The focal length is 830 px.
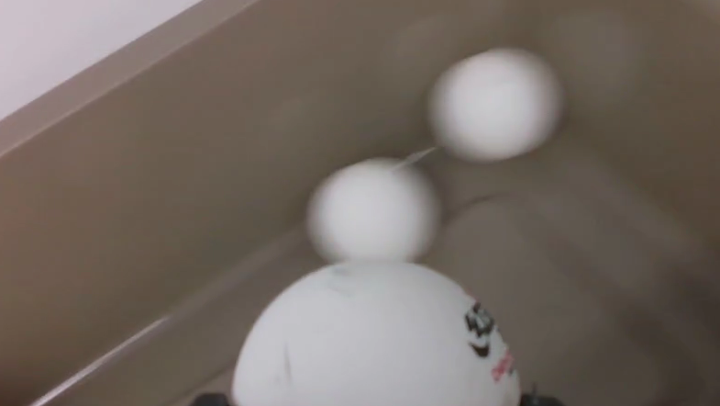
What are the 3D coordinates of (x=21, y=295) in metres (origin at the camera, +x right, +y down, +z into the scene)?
(-0.123, 0.034, 0.300)

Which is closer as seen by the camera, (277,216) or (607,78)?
(607,78)

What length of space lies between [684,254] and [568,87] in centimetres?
7.3

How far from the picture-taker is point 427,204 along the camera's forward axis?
309 millimetres

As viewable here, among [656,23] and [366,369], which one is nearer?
[366,369]

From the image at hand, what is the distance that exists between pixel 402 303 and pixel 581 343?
17.9 centimetres

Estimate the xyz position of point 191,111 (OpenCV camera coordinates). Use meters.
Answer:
(-0.058, -0.031, 0.288)

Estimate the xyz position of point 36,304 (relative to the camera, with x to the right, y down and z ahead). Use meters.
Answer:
(-0.120, 0.038, 0.306)

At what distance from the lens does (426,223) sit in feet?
1.011

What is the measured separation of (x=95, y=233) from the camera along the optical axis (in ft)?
0.983

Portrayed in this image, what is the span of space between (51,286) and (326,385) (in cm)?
22.9

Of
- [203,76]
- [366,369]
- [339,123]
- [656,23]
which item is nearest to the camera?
[366,369]

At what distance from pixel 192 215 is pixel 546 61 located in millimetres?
144

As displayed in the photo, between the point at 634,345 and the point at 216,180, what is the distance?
159mm

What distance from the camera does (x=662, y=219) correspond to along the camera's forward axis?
284 mm

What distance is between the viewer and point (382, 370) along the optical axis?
0.338 feet

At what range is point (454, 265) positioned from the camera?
0.305 metres

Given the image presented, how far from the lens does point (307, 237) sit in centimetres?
33.2

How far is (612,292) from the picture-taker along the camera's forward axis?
281 mm

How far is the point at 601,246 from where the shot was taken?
11.57 inches

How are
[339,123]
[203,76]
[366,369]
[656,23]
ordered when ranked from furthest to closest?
1. [339,123]
2. [203,76]
3. [656,23]
4. [366,369]

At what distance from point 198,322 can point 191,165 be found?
2.44 inches

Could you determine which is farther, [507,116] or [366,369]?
[507,116]
